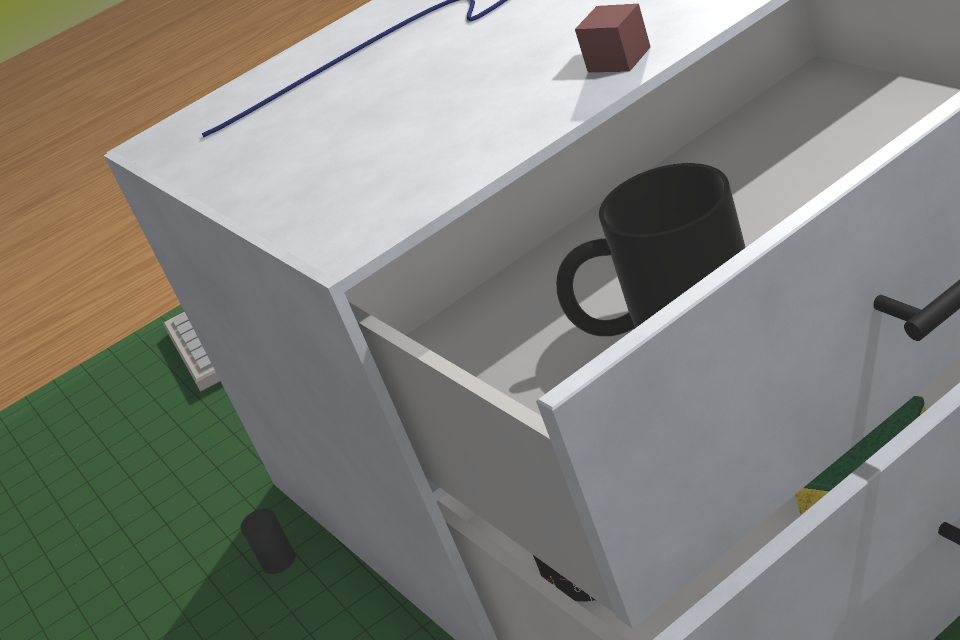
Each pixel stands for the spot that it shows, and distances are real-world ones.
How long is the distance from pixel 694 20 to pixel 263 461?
0.491 metres

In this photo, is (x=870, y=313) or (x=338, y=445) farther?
(x=338, y=445)

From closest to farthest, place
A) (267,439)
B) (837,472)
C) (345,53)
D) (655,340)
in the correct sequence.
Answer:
(655,340) → (837,472) → (345,53) → (267,439)

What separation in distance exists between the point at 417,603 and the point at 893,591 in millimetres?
333

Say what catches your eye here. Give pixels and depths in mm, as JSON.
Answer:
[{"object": "cylinder", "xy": [268, 541], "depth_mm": 1050}, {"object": "block", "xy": [613, 38], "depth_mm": 837}]

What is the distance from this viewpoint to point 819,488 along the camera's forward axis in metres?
0.904

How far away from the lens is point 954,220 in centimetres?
74.3

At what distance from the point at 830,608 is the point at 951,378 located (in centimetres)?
29.4

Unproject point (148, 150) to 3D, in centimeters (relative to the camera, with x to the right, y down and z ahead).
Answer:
(-22.1, -11.3, 97.7)

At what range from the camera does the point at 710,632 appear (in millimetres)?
709

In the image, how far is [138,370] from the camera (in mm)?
1369

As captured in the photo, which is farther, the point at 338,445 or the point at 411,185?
the point at 338,445

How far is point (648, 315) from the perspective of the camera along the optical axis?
2.729ft

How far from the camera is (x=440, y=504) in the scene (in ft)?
2.880

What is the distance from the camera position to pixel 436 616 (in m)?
0.961

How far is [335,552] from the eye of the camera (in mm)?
1065

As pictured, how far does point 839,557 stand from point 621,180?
371mm

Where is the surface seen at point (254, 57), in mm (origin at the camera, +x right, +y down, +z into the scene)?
(-670, -780, 4352)
